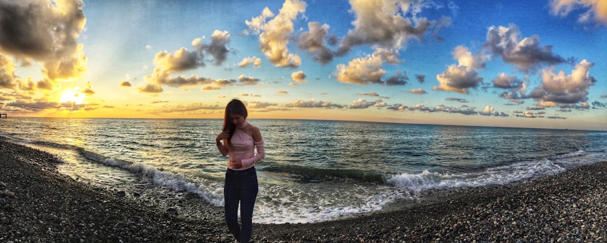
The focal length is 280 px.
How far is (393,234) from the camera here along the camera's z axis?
23.5 feet

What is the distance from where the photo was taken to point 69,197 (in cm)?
858

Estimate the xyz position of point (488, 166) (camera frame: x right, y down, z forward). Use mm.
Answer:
(15055, 3671, 22516)

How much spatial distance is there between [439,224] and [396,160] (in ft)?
60.9

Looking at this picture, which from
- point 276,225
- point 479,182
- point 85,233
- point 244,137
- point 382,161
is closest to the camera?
point 244,137

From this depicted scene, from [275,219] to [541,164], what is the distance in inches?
987

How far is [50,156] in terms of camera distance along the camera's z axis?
20.1m

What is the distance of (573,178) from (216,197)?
17947 millimetres

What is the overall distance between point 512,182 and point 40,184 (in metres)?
21.7

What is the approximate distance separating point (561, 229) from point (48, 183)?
50.8ft

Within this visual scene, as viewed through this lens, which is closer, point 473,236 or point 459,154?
point 473,236

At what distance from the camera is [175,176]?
1483cm

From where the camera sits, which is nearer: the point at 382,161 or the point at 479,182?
the point at 479,182

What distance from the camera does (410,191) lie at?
13.6m

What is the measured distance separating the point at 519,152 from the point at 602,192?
31.2m

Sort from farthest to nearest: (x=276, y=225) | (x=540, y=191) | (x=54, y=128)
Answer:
(x=54, y=128) > (x=540, y=191) > (x=276, y=225)

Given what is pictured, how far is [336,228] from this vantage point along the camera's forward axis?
27.1ft

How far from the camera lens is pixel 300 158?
80.3ft

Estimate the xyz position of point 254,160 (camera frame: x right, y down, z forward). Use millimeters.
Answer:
(-800, 631, 4543)

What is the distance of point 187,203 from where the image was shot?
10.9 metres

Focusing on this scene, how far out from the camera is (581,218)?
22.9 ft

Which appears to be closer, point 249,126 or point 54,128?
point 249,126

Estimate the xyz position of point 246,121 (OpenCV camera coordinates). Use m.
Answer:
(-0.99, 0.01, 4.78)
